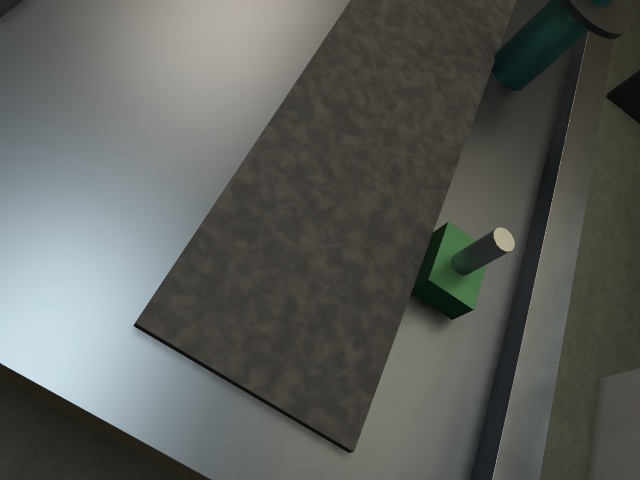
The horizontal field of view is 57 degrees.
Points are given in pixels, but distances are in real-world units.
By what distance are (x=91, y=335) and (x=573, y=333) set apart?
264.9 centimetres

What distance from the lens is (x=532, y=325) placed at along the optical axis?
170.9 centimetres

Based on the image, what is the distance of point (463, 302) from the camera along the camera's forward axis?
1616 mm

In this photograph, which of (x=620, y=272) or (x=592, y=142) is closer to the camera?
(x=592, y=142)

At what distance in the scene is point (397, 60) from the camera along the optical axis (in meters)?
2.027

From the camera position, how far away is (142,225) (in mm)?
1406

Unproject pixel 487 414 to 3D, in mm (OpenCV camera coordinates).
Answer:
(460, 480, 1610)

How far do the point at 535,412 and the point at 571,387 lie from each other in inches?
61.98

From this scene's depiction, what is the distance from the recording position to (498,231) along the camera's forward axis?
5.004 ft

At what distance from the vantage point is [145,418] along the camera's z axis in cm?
123.6

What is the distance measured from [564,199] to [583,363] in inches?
56.20

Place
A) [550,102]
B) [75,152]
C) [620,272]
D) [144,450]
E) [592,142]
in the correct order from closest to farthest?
1. [144,450]
2. [75,152]
3. [592,142]
4. [550,102]
5. [620,272]

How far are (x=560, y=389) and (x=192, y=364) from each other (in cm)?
224.2

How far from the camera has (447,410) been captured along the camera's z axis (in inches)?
61.88

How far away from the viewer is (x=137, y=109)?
5.015ft

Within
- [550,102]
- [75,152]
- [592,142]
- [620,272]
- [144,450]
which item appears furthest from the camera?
[620,272]

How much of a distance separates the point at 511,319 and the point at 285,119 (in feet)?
2.973

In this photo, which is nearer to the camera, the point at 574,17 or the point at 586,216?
the point at 574,17

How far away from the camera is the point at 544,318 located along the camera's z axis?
1.742 meters

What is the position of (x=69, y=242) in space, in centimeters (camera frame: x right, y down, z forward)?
(-56.2, 0.6, 131.4)

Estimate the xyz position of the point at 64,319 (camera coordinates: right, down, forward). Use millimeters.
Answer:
(-543, 169, 1245)

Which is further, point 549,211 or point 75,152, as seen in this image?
point 549,211

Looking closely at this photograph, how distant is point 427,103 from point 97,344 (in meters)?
1.325
